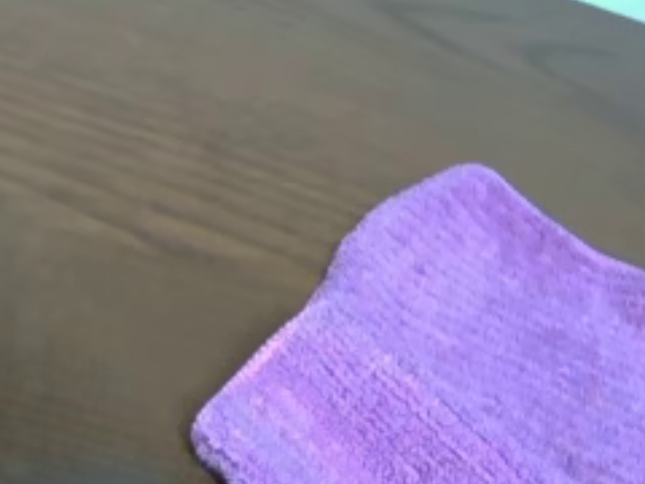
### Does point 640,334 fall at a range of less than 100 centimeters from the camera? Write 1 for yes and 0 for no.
1

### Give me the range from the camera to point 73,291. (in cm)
28.4 centimeters

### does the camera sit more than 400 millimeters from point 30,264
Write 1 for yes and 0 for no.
0

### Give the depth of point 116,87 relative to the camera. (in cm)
37.5 centimeters

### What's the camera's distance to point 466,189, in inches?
16.5 inches

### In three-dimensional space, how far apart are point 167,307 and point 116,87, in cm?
12.3 centimeters

